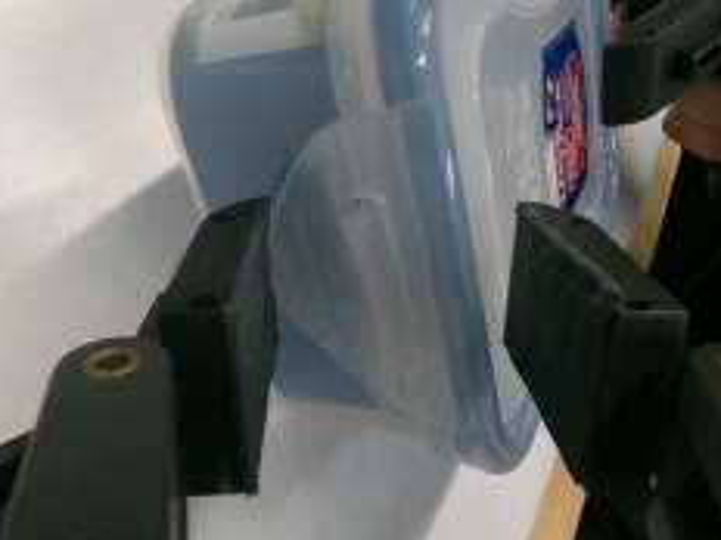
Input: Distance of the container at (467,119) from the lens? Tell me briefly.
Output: Its depth is about 10.4 centimetres.
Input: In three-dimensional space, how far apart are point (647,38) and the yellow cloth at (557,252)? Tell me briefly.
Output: I can't tell, because I don't see any yellow cloth.
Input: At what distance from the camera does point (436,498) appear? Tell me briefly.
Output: 15.7 centimetres.
